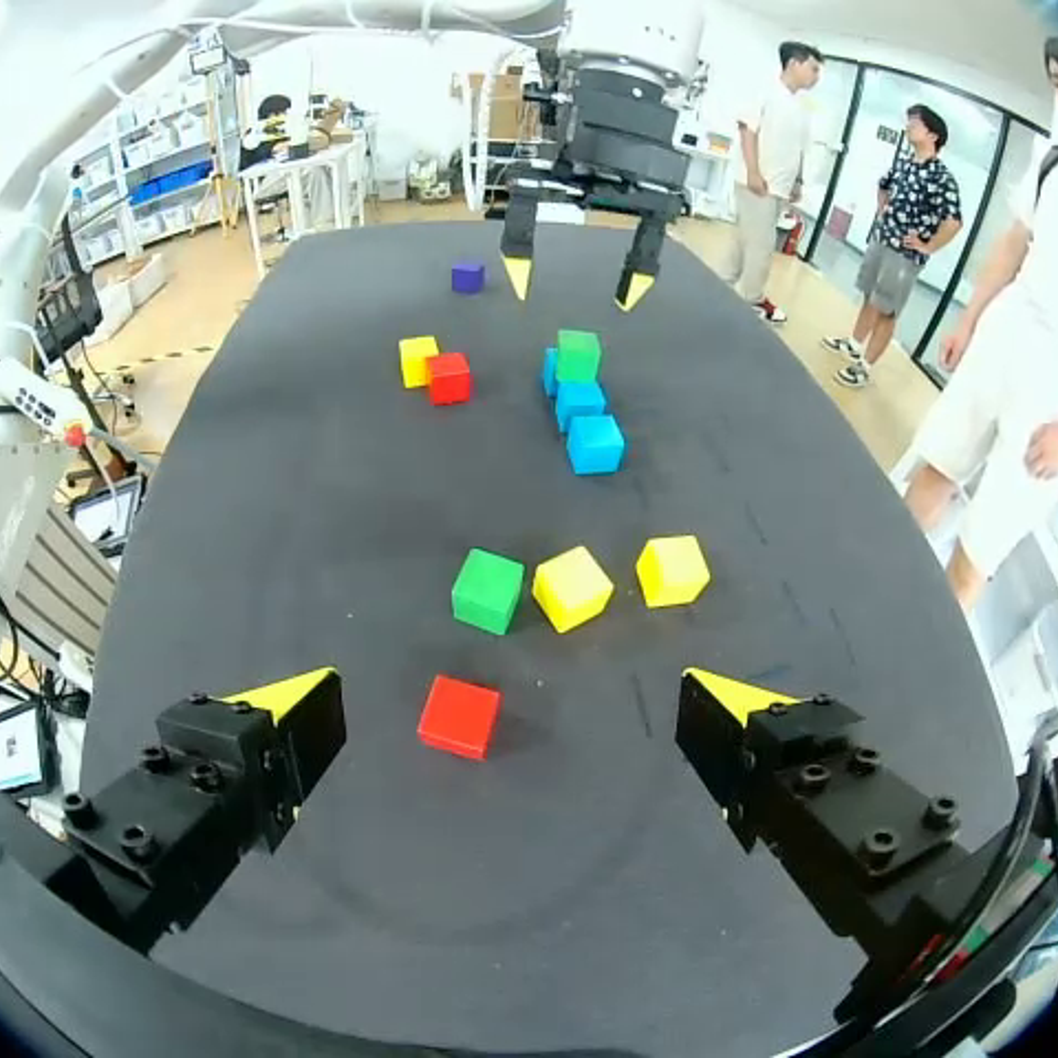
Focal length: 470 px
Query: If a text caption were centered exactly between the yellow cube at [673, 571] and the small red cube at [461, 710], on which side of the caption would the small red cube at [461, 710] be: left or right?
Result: left
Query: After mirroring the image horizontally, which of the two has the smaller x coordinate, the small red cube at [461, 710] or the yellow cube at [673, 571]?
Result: the yellow cube
